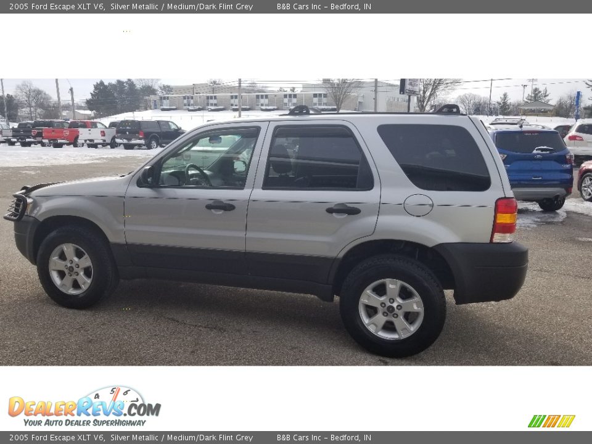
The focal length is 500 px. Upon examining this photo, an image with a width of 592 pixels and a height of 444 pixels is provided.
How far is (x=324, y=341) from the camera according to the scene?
4168 mm

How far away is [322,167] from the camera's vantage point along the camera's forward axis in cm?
410

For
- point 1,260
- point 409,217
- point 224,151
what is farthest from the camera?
point 1,260

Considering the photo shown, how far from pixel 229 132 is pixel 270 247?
1121 millimetres

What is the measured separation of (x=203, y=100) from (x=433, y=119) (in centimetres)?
6035

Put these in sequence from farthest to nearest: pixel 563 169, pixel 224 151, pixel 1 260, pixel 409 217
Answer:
pixel 563 169, pixel 1 260, pixel 224 151, pixel 409 217

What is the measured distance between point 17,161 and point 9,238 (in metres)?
17.6

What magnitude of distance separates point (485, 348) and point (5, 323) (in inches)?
163

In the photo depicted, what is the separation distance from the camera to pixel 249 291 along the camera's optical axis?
17.8ft

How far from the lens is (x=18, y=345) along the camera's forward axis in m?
3.99

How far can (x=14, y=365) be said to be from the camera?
3648 mm

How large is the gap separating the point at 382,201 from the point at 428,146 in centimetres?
56

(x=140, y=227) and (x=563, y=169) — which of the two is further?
(x=563, y=169)

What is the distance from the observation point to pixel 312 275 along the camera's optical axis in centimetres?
412

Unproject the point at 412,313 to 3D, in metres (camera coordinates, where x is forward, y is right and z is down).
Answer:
(3.85, 0.90, 0.70)

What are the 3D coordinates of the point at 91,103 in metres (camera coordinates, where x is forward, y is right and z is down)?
(59.84, -24.37, -14.08)

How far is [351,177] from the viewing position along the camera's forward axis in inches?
158

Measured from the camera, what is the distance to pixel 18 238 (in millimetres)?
4961

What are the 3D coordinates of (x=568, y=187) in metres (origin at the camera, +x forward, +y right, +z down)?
(10.05, 5.46, -0.68)

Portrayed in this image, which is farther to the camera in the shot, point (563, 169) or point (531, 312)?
point (563, 169)

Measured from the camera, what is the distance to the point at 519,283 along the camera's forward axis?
383 centimetres

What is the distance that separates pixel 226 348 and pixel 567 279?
422 cm

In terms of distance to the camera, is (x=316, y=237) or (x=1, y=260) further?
(x=1, y=260)
